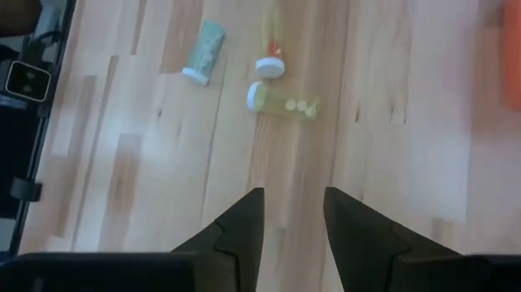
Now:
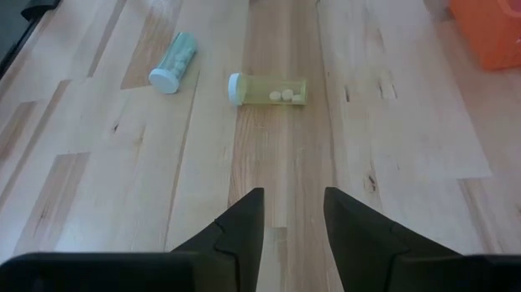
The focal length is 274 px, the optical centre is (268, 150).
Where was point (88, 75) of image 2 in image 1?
[132, 52]
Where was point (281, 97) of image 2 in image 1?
[295, 108]
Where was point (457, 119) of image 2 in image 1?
[455, 157]
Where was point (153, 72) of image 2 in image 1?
[184, 72]
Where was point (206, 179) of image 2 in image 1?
[229, 175]
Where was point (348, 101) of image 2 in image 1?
[356, 120]
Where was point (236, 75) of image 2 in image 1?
[256, 84]
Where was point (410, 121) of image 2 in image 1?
[409, 151]
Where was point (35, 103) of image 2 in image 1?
[96, 78]
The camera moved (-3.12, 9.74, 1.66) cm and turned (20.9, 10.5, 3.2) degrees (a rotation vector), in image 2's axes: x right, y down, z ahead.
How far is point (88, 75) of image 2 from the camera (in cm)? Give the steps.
Same point in image 1: (132, 52)
Lens distortion: small
With the camera's turn undone = (132, 52) rotated by (-20.9, -10.5, -3.2) degrees = (70, 161)
Parallax in y = 161 - 75 = 86 px
Pixels from centre = 161 - 150 = 11 px
Depth = (focal length · move down - pixels from centre · move ahead) / parallax = (274 · 9.74 - 11 · 1.66) / 86 = (2668.76 - 18.26) / 86 = 2650.5 / 86 = 30.8 cm
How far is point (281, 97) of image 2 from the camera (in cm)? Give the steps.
Same point in image 1: (295, 108)
Lens distortion: small
With the camera's turn undone = (295, 108) rotated by (-20.9, -10.5, -3.2) degrees = (245, 209)
Parallax in y = 209 - 97 = 112 px
Pixels from centre = 209 - 150 = 59 px
Depth = (focal length · move down - pixels from centre · move ahead) / parallax = (274 · 9.74 - 59 · 1.66) / 112 = (2668.76 - 97.94) / 112 = 2570.82 / 112 = 23.0 cm
